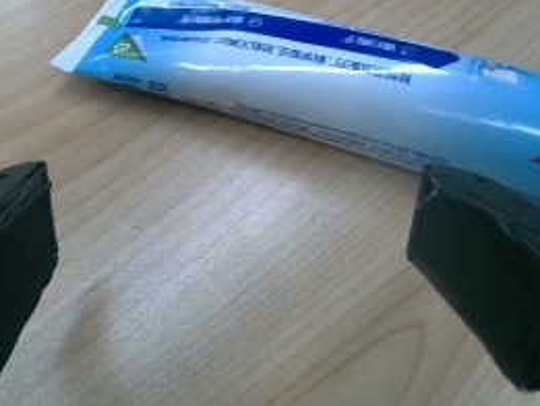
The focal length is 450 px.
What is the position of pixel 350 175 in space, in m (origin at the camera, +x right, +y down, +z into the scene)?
(0.026, -0.009, 0.155)

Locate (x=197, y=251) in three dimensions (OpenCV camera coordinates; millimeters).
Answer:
(-22, 14, 133)

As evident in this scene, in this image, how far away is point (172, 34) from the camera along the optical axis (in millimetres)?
148

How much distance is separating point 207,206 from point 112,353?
5.1cm

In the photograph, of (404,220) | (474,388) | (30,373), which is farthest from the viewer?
(404,220)

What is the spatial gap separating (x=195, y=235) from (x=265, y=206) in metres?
0.024

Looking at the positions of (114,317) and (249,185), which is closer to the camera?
(114,317)

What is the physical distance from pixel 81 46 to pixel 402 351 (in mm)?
141

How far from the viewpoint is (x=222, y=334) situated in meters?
0.123

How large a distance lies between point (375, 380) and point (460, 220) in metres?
0.059

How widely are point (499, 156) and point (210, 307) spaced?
0.302ft

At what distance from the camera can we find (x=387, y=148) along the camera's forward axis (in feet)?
0.467

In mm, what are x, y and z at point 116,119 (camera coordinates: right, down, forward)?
(-53, -29, 149)

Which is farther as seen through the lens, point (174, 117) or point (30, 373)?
point (174, 117)

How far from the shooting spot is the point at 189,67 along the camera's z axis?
140 millimetres

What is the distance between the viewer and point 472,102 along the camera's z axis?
134 millimetres

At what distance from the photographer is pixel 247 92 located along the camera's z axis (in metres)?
0.140

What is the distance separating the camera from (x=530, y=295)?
0.244 feet

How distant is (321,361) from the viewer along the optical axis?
125 millimetres

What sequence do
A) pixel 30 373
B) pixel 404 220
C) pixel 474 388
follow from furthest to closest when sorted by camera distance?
pixel 404 220 → pixel 474 388 → pixel 30 373

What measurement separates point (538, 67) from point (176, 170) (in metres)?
0.152

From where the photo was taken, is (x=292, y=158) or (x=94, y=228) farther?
(x=292, y=158)

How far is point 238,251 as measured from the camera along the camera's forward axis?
5.31 inches
